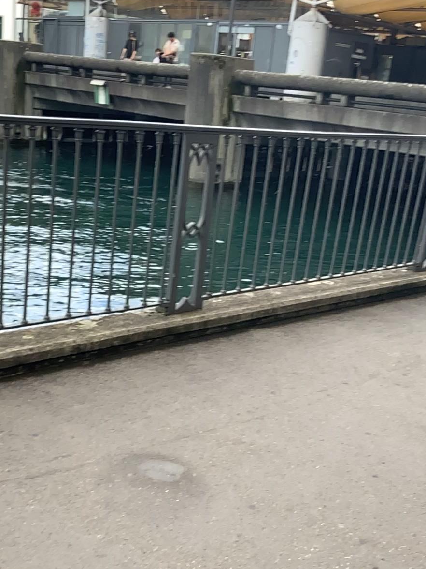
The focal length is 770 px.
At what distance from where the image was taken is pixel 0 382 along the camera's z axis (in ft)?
11.0

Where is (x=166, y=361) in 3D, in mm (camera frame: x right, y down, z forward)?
(-234, 386, 3880)

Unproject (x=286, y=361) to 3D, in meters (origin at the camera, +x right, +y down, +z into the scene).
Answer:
(0.38, 0.40, 4.07)

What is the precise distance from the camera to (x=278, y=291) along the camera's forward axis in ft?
16.0

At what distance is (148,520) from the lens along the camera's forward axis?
2445mm

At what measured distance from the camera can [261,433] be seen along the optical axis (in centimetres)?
320

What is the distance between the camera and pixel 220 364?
3913 millimetres

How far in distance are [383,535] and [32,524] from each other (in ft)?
3.75

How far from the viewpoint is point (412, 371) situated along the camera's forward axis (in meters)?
4.16

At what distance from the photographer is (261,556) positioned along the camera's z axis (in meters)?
2.33

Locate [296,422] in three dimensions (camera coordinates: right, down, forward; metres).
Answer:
(0.36, 0.60, 3.35)

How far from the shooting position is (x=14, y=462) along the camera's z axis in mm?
2698

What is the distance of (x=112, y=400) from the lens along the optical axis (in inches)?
131
